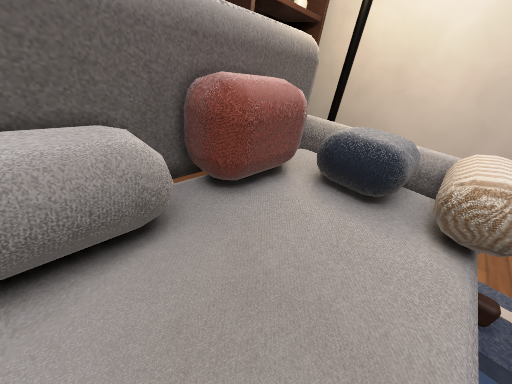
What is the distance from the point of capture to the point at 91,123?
0.572 metres

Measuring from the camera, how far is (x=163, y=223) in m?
0.591

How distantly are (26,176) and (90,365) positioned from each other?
0.981ft

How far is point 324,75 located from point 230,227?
220.6cm

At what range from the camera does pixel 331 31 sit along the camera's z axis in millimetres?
2067

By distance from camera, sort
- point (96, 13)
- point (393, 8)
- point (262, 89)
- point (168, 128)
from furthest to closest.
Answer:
point (393, 8), point (168, 128), point (262, 89), point (96, 13)

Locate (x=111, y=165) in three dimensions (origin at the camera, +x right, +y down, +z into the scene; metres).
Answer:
(-0.274, -0.050, 0.412)

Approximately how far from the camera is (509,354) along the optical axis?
90.2cm

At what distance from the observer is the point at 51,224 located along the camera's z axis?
0.351 meters

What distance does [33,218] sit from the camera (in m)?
0.334

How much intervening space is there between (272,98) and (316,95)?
1895 millimetres

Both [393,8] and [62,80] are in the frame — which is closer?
[62,80]

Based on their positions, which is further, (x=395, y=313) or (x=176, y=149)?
(x=176, y=149)

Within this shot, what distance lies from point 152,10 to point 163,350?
767 mm

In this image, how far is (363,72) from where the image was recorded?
1984 mm

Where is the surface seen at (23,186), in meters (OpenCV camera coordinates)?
(-0.354, -0.008, 0.330)

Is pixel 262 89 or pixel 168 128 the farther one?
pixel 168 128

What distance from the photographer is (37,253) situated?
35.8 centimetres

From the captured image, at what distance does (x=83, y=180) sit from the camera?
1.242 ft

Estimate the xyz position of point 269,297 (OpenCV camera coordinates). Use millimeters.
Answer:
(28, 217, 446)

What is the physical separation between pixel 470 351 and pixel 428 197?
0.733 m

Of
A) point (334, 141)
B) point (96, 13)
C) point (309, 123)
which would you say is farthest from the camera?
point (309, 123)

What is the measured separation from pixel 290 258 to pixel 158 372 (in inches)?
13.32
